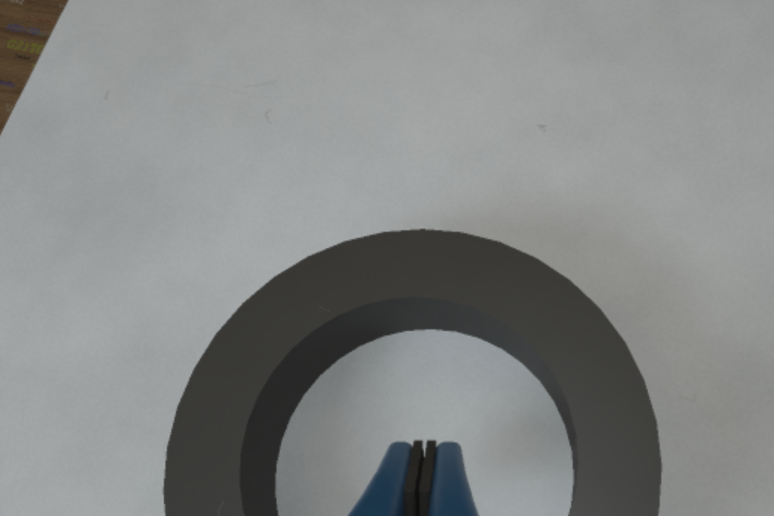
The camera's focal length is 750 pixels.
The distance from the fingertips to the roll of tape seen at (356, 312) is 42 mm.
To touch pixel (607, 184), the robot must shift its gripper 49 mm right, 64 mm up and 52 mm forward.
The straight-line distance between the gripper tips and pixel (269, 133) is 117 mm.
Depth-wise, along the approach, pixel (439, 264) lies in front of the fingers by 18 mm.
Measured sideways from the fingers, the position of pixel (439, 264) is 3 mm right.
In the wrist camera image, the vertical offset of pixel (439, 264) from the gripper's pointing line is 46 mm up.
